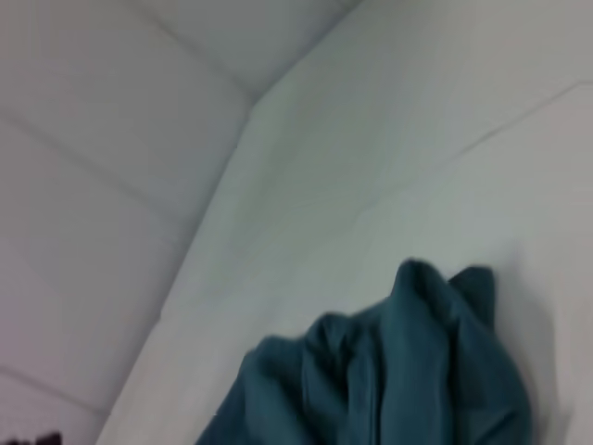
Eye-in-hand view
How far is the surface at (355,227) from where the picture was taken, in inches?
21.9 inches from the camera.
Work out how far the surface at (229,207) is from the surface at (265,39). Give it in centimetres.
It's about 38.0 centimetres.
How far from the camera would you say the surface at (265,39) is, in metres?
That's 1.152 metres.
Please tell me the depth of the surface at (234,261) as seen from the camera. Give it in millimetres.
About 810 millimetres.
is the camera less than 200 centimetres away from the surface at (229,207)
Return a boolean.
True
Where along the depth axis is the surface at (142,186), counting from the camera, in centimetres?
Around 107.5 centimetres.
